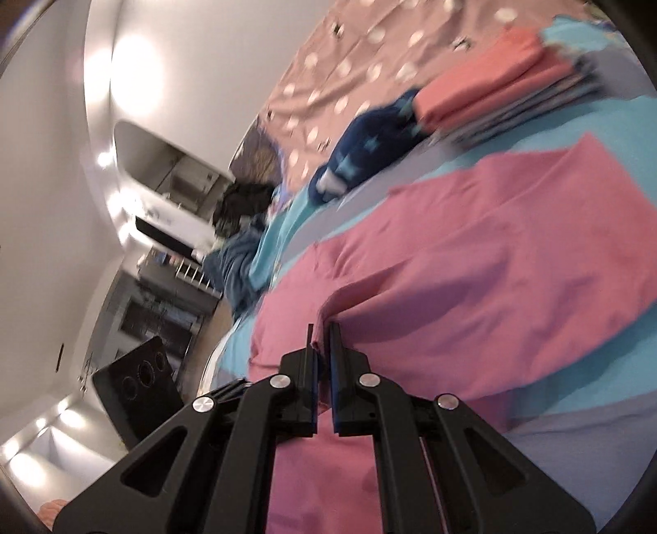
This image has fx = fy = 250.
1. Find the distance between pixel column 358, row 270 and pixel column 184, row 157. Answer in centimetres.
Looks like 427.0 cm.
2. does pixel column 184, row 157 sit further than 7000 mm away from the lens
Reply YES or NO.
NO
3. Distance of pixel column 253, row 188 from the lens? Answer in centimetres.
I'd estimate 133.2 cm.
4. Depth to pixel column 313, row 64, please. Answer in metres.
That's 0.842 m.
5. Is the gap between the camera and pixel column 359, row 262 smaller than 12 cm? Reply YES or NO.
NO
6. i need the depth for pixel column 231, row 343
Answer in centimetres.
93.1 cm.
